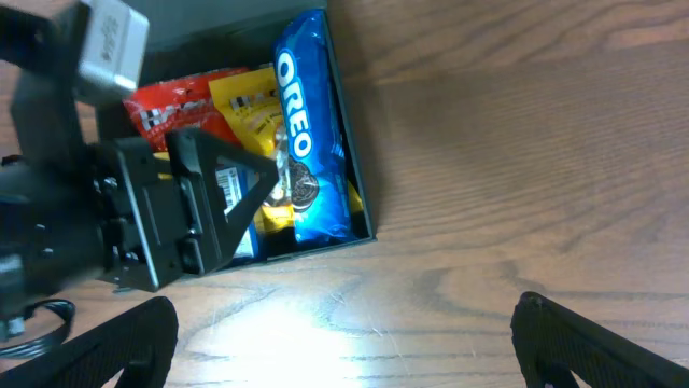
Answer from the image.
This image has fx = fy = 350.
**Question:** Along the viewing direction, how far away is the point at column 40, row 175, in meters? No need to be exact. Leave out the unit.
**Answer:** 0.14

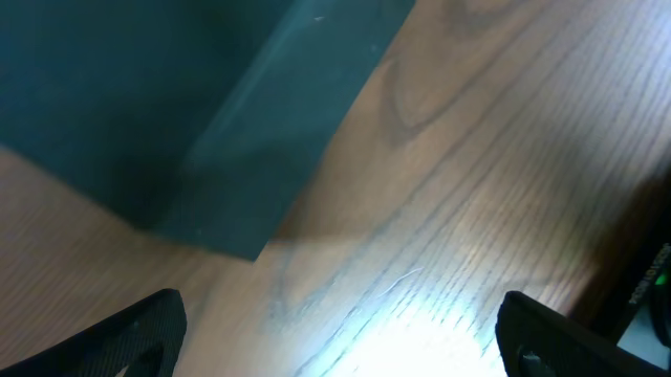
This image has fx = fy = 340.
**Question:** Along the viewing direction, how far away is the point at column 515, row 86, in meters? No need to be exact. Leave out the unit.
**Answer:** 0.24

